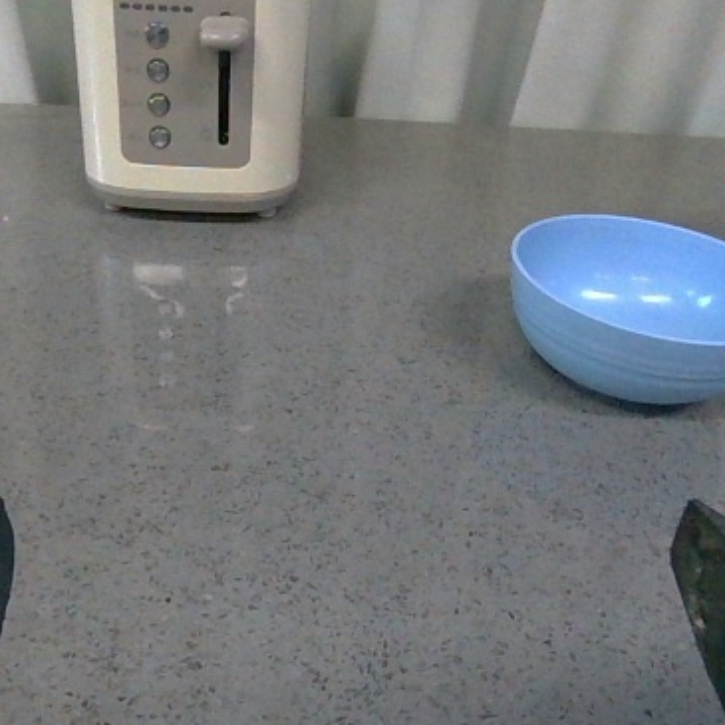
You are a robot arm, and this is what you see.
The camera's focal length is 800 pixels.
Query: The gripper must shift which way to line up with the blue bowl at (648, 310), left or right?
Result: right
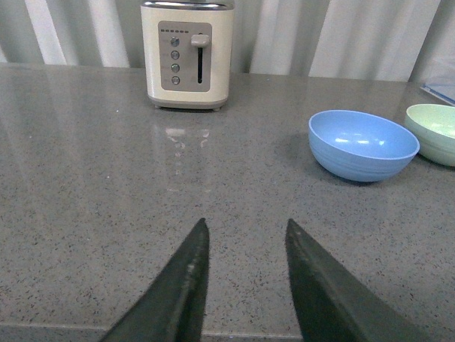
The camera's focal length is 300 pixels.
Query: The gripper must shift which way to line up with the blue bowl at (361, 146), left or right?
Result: right
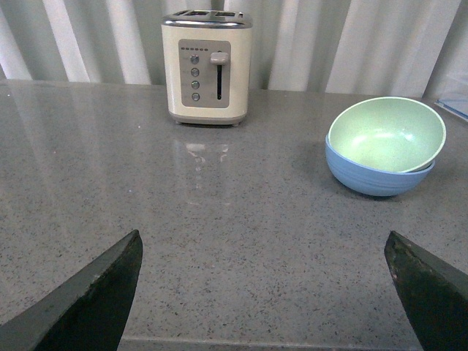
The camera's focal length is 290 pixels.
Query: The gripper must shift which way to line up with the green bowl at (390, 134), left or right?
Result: right
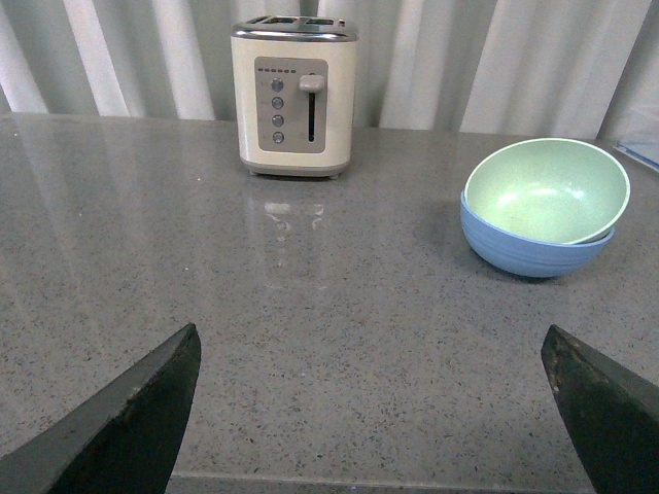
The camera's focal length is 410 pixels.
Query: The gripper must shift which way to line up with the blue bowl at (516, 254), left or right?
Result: right
